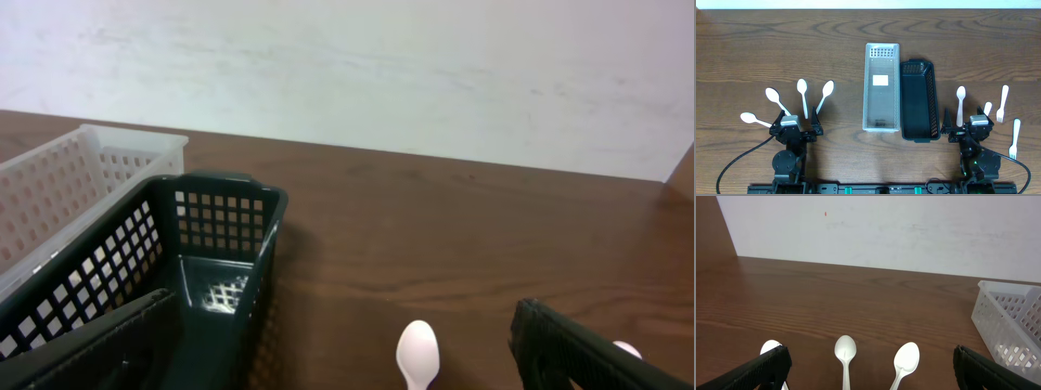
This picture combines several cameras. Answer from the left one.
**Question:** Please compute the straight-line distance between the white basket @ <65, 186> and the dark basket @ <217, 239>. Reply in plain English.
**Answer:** approx 6.4 inches

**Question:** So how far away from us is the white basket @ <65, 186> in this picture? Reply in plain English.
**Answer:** Close to 13.7 inches.

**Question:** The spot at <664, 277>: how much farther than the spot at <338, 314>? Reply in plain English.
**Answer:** 3.2 inches.

